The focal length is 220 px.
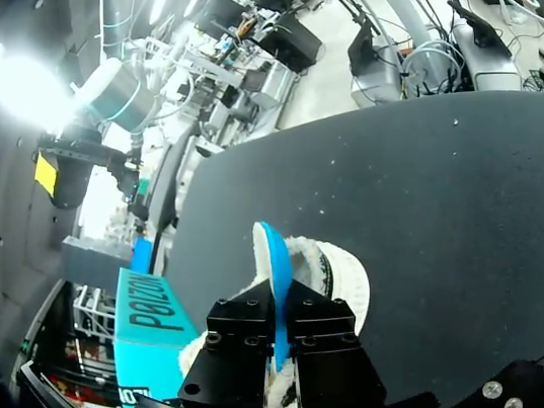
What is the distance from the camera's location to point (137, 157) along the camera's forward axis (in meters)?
1.28

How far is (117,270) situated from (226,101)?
2.00 meters

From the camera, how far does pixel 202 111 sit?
3224 millimetres

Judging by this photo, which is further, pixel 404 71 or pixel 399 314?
pixel 404 71

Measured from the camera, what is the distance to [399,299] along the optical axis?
11.7cm

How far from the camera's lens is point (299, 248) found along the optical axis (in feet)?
0.45

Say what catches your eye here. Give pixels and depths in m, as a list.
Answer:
- thin blue insole [274, 265]: 0.105 m

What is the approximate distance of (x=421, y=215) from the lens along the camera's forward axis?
4.85 inches

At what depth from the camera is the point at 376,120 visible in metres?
0.18

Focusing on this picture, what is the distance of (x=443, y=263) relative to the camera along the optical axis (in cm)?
10.1

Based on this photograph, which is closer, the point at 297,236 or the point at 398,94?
the point at 297,236

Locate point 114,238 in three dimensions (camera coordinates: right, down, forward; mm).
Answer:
(-3898, 834, 4210)

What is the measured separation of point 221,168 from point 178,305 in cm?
33.2

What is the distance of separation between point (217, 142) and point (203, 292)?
301.6 centimetres

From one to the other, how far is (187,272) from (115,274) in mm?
1496

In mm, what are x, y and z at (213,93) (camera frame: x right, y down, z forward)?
(-1141, -2111, 3609)

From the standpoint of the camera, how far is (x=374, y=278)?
13.7cm

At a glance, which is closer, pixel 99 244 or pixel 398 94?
pixel 398 94
